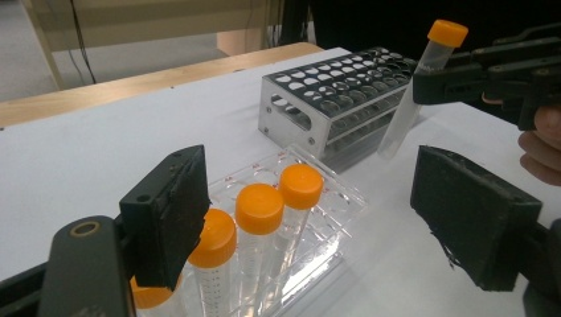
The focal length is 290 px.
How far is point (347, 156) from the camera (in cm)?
35.0
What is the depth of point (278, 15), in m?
1.737
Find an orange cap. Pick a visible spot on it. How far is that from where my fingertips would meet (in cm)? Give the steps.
Where the fingertips would meet: pixel (305, 163), depth: about 11.2 cm
Orange cap: pixel (213, 252), depth: about 10.4 cm
Forward = object depth - fingertip depth = 10.4 - 11.2 = -0.8 cm
Right of the fingertips: about -3.4 cm
Down from the fingertips: about 3.2 cm
Total distance = sqrt(forward^2 + right^2 + down^2) = sqrt((-0.8)^2 + (-3.4)^2 + 3.2^2) = 4.7 cm
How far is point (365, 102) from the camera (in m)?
0.305
